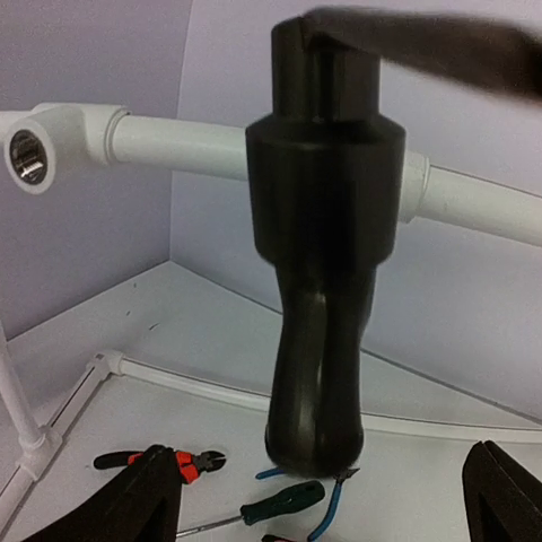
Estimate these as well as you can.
Figure out whether the white top rail seen at (186, 145) lies left or right of the hand. Reply in plain English. Answer: Compared with the jaws, the white top rail seen at (186, 145) is off to the left.
My hand camera: how far up or down to the white top rail seen at (186, 145) from my aim? Reply in plain English. Answer: From the hand camera's perspective, the white top rail seen at (186, 145) is offset from the gripper centerline by 6.7 centimetres up.
Estimate how much forward motion is left before the fingertips come level with the white top rail seen at (186, 145). Reply in plain English. Answer: Moving straight along its axis, the tool tip reaches the level of the white top rail seen at (186, 145) after 11.6 centimetres.
